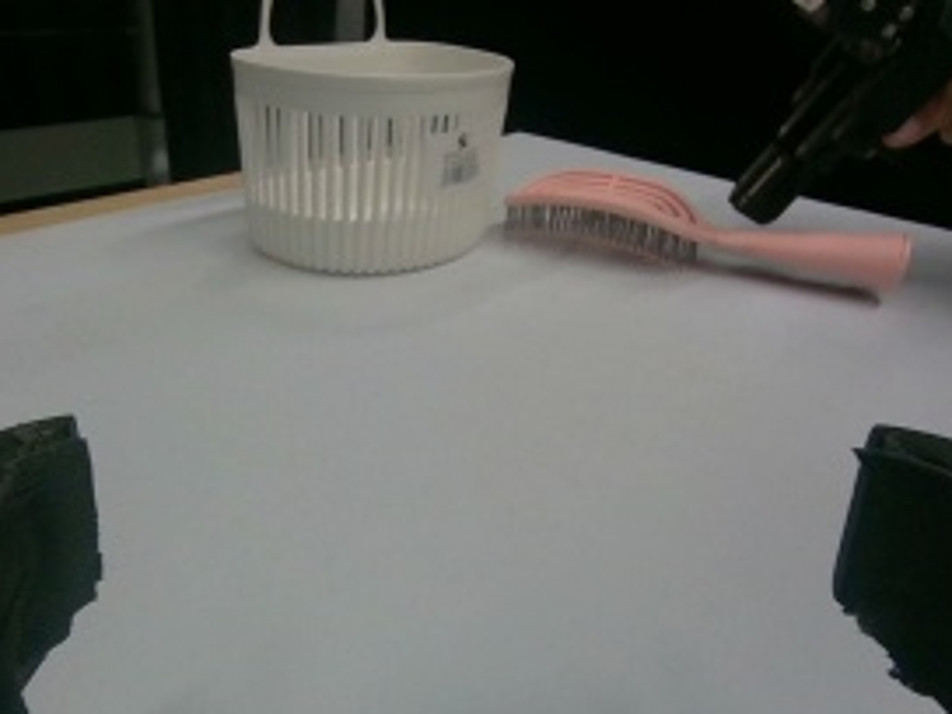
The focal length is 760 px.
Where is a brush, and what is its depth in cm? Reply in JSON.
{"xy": [684, 229], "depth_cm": 43.8}
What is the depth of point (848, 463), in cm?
28.1
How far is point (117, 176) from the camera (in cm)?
188.1
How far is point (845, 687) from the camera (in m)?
0.20
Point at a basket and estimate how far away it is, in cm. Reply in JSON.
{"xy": [372, 148], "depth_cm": 37.0}
